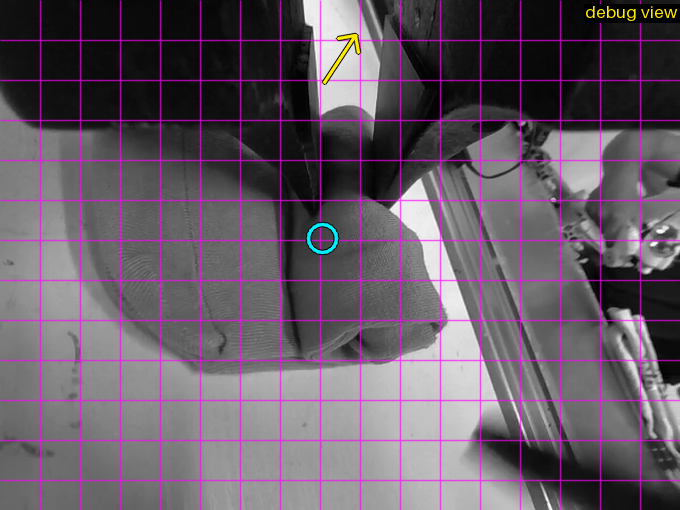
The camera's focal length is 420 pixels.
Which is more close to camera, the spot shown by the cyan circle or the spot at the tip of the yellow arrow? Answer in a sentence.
The closer one is the spot shown by the cyan circle.
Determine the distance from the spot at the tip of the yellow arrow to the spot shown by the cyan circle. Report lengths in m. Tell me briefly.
Just about 0.226 m.
